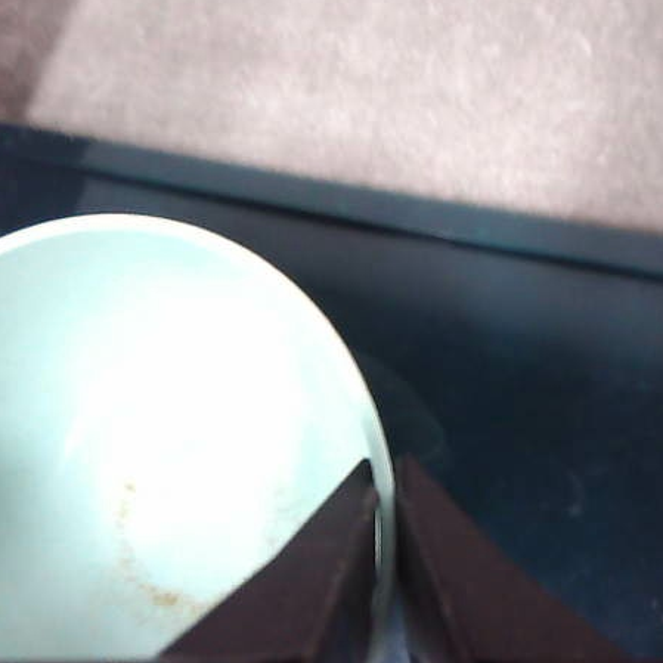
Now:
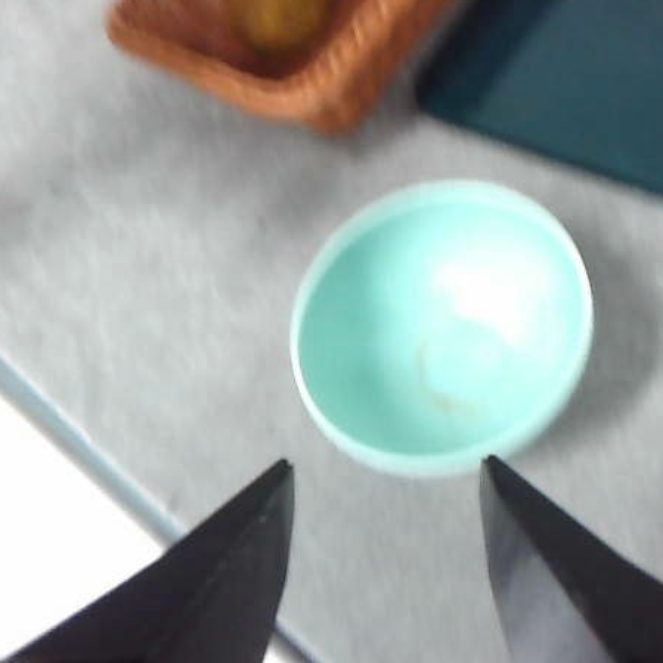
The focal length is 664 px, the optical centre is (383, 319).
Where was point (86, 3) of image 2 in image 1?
out of view
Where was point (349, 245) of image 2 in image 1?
out of view
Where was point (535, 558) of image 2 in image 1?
on the gripper
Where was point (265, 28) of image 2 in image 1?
out of view
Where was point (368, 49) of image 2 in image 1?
out of view
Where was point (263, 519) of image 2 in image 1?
on the gripper
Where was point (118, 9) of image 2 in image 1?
out of view
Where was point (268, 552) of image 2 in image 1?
on the gripper
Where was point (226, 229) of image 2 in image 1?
out of view
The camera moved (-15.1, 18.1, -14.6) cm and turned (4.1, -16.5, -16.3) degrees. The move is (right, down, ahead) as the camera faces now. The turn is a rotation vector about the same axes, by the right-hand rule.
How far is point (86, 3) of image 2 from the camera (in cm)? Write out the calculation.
In image 1: out of view, so can't triangulate
Depth ≈ 53.1 cm
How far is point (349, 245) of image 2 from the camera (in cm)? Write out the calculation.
In image 1: out of view, so can't triangulate
Depth ≈ 30.3 cm
